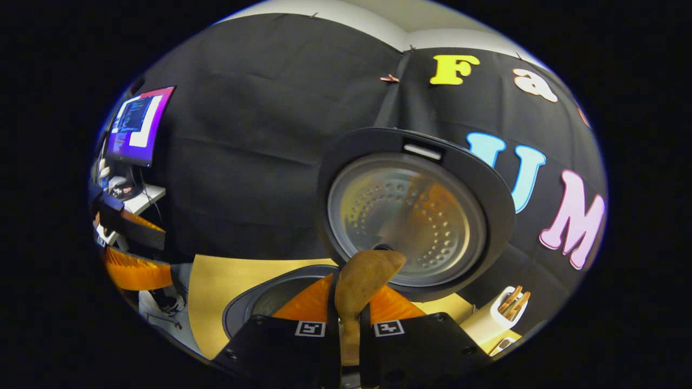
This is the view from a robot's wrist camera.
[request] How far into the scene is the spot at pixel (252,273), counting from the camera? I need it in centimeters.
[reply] Estimated at 40 cm.
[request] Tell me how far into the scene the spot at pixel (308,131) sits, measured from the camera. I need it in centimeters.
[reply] Around 85 cm.
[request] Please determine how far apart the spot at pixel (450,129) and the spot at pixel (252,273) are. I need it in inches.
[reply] Roughly 37 in in a straight line.
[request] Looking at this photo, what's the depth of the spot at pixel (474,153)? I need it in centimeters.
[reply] Maybe 54 cm.
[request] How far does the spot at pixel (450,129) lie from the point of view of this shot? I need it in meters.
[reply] 0.61 m.
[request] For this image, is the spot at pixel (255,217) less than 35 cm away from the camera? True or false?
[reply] False.
